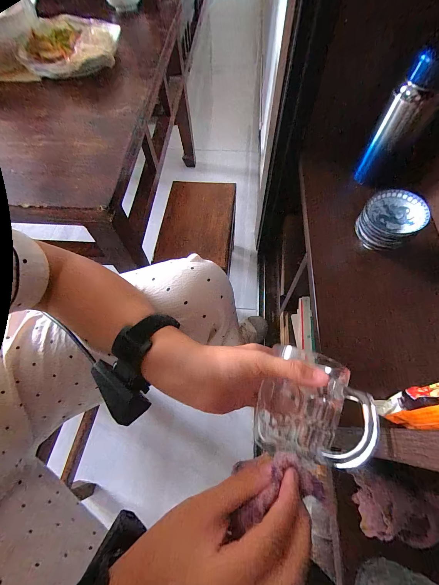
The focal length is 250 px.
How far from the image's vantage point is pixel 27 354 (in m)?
0.323

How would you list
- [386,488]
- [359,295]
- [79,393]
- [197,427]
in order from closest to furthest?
[386,488] < [79,393] < [359,295] < [197,427]

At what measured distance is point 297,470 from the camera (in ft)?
0.581

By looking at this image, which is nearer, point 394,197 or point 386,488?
point 386,488

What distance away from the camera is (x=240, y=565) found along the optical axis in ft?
0.488

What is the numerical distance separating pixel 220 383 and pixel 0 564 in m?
0.301

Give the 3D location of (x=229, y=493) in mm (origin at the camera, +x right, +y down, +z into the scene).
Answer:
(7, 145, 179)

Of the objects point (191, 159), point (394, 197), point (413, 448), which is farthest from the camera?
point (191, 159)

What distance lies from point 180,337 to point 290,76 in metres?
0.499

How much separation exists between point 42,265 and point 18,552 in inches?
12.06

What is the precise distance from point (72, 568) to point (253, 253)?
83.3 centimetres

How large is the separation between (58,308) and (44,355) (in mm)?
90

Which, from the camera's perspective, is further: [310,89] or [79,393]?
[310,89]

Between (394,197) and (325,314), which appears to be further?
(325,314)

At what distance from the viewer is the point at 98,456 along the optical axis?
24.87 inches

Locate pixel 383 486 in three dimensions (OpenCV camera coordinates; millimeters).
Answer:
(159, 189, 242)

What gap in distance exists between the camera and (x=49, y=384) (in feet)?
1.084

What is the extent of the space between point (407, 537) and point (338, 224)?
1.924 feet

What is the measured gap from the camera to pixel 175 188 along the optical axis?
0.715 m

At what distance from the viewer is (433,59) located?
0.341m

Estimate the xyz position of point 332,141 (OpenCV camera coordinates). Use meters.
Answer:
(0.247, -0.328, 0.541)

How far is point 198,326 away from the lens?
309mm

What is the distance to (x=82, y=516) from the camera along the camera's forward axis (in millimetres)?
337
